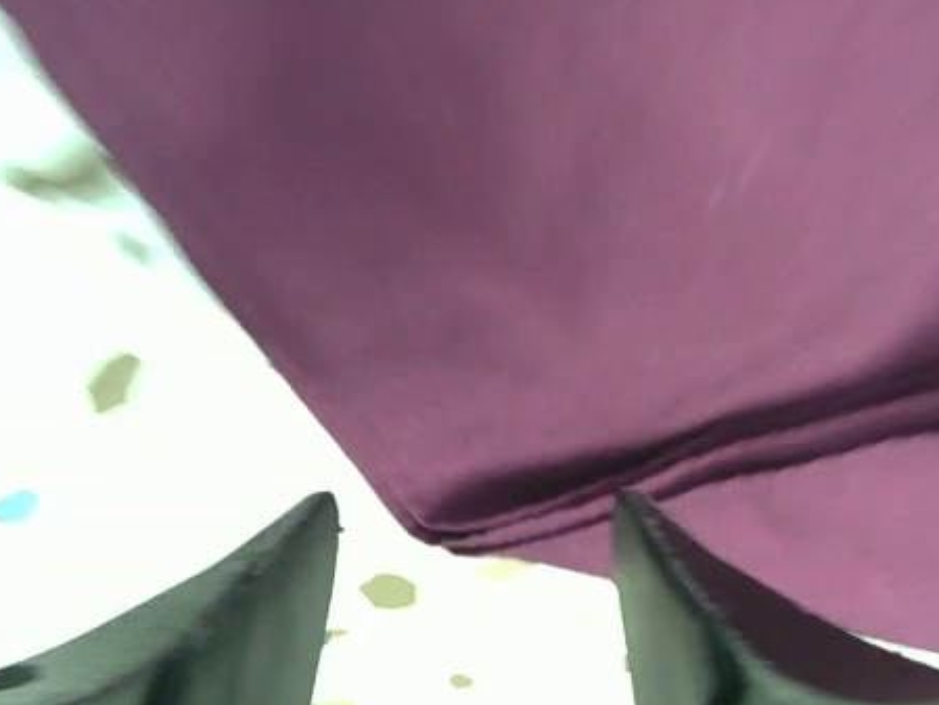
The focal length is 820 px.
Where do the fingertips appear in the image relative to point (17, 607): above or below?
In the image, the fingertips are above point (17, 607).

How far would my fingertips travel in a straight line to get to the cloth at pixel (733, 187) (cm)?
Something like 7.8 cm.

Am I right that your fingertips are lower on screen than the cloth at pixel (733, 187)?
Yes.

